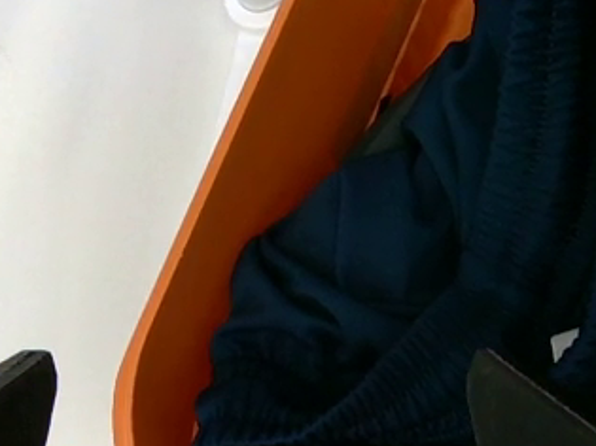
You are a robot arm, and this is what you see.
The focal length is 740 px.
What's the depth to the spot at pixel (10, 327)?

470 mm

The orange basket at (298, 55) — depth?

281 mm

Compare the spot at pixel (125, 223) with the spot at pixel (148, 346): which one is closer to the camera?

The spot at pixel (148, 346)

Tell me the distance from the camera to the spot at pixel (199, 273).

270 mm

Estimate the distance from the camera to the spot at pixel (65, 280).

466 mm

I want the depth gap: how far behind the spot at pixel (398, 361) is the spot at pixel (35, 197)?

254 mm

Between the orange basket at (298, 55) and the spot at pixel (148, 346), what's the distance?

120 mm

